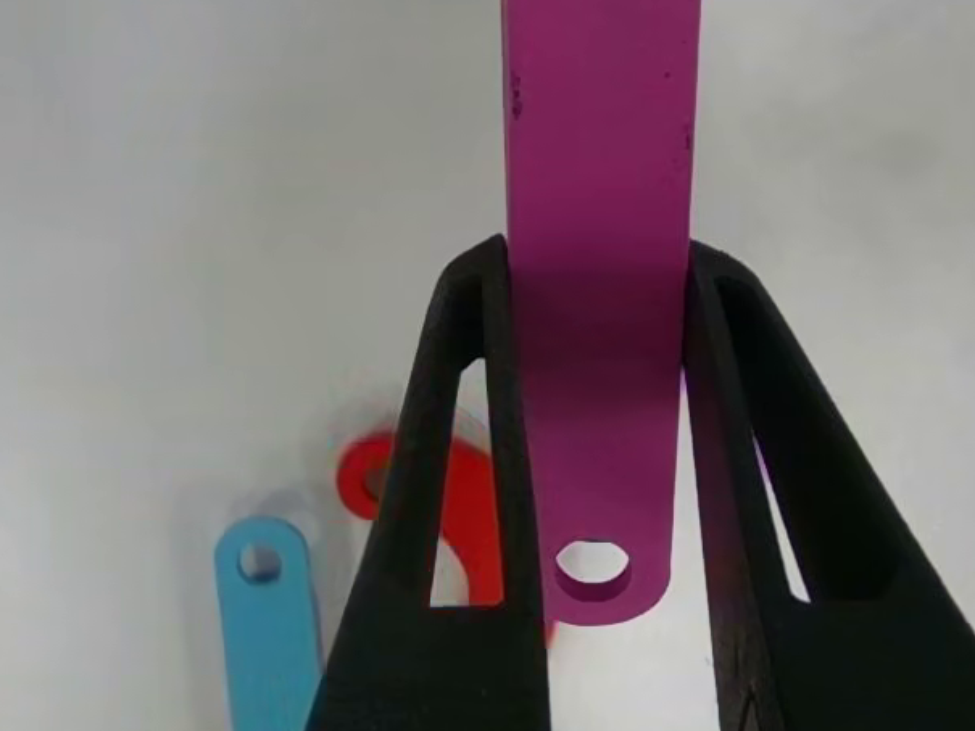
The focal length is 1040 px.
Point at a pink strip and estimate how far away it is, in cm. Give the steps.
Position in the image: (566, 90)
Opposite edges: (508, 185), (688, 185)
Size in pixels = 688 − 508 = 180 px
Actual size ≈ 2.0 cm
Distance from the camera = focal length × actual size / size in pixels = 1040 × 2.0 / 180 = 11.6 cm
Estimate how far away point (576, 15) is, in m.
0.107
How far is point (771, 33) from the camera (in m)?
0.226
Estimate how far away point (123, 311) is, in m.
0.227
